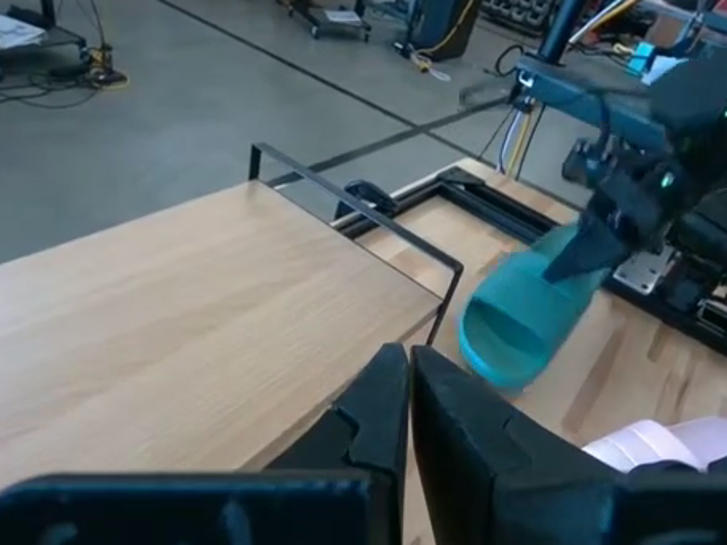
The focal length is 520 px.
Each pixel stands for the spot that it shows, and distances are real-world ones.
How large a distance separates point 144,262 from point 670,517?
37.1 centimetres

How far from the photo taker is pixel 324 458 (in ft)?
0.199

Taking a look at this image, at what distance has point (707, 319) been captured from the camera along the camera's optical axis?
627 millimetres

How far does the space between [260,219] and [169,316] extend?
133 millimetres

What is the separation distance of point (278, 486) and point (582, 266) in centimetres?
44.8

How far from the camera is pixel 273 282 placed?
37.3 centimetres

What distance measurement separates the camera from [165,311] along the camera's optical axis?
328mm

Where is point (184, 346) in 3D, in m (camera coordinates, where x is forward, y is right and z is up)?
(0.309, -0.108, -0.045)

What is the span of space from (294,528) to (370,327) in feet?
1.054

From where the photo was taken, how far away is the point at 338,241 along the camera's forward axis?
432mm

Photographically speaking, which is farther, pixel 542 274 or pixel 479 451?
pixel 542 274

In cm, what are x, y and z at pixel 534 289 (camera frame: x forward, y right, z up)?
(44.4, 14.7, -1.4)

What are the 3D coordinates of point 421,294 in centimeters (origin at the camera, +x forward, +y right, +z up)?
(40.1, 4.5, -1.7)

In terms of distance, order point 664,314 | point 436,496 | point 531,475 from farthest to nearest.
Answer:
point 664,314, point 436,496, point 531,475

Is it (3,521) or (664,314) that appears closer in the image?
(3,521)

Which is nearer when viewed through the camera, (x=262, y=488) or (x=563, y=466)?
(x=262, y=488)

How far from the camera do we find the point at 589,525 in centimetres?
3.8

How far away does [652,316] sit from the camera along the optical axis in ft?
2.110

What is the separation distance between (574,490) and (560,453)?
0.076 ft

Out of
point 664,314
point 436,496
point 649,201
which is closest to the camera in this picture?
point 436,496

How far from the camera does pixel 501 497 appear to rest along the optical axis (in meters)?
0.055

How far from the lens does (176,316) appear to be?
327 millimetres

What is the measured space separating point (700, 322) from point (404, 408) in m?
0.666
